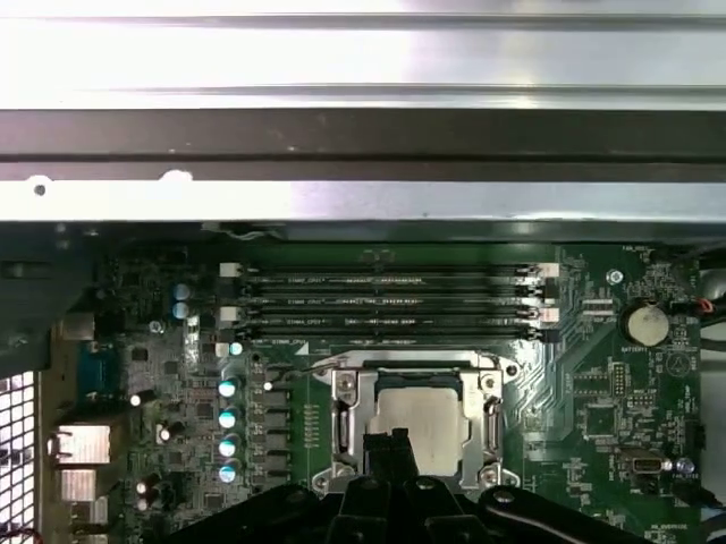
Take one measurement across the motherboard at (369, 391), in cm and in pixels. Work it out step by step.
True span ≈ 30.3 cm
Edges: (81, 391), (699, 392)
Span in the image = √((699 − 81)² + (392 − 391)²) = 618 px
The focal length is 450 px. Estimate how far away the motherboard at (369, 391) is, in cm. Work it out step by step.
Depth = focal length × true span ÷ span in the image = 450 × 30.3 ÷ 618 = 22.1 cm
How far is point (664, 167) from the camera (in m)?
0.074
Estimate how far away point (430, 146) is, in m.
0.073
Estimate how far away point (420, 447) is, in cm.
21.4
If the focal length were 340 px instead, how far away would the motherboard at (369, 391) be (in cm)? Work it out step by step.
Depth = focal length × true span ÷ span in the image = 340 × 30.3 ÷ 618 = 16.7 cm
